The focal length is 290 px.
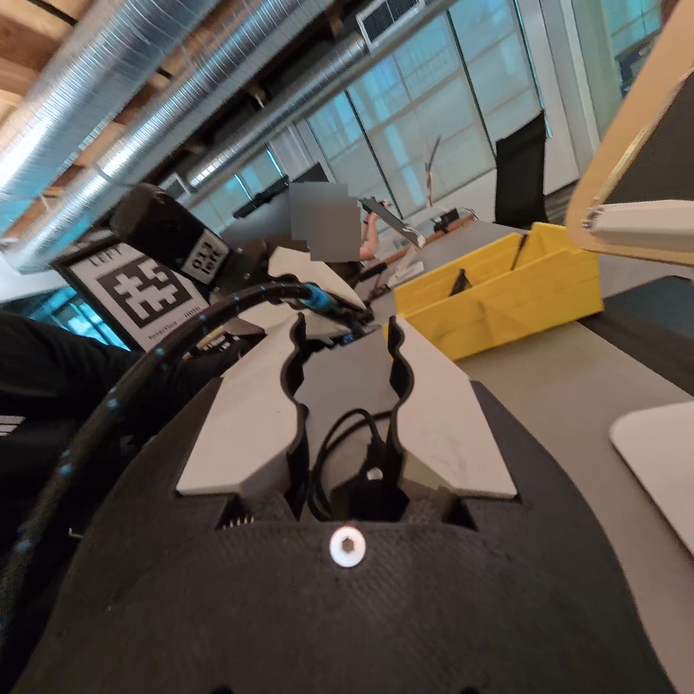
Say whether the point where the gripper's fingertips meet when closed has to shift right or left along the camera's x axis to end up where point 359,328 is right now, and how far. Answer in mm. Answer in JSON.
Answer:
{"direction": "right", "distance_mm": 33}

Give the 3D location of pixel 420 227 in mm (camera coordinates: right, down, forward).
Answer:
(642, -1040, 2543)

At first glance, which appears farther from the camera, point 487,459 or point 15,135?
point 15,135

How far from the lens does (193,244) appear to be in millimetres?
231

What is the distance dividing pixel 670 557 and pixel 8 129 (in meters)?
4.148

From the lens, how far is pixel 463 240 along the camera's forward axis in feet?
4.344

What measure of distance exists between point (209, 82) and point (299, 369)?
3834 millimetres

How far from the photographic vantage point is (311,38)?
3733 millimetres

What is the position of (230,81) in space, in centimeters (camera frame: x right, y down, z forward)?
(-112.5, -256.7, 281.1)

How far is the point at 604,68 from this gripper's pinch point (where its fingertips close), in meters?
5.617

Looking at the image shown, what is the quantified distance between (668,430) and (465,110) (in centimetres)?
549.0

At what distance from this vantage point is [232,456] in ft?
0.225

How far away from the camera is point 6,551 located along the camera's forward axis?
0.266 metres

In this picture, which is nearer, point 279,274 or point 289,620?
point 289,620

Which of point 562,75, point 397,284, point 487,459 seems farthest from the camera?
point 562,75

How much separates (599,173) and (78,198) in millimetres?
4807

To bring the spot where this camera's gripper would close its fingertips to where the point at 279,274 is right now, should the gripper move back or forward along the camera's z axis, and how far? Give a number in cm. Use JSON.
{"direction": "forward", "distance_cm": 6.3}

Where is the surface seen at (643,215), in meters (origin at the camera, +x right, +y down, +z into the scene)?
(0.134, -0.060, 0.132)

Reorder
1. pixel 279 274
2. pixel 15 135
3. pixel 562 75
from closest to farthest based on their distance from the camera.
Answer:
pixel 279 274 < pixel 15 135 < pixel 562 75

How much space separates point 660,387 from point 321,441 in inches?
15.13

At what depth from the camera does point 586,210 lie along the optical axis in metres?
0.204

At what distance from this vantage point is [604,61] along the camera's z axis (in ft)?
11.312

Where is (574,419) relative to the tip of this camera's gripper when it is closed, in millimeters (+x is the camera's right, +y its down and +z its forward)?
(209, 81, 115)

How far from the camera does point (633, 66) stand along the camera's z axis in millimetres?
3419

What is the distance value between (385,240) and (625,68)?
4.298 m

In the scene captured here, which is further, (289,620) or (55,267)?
(55,267)

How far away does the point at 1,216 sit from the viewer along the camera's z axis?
9.516 ft
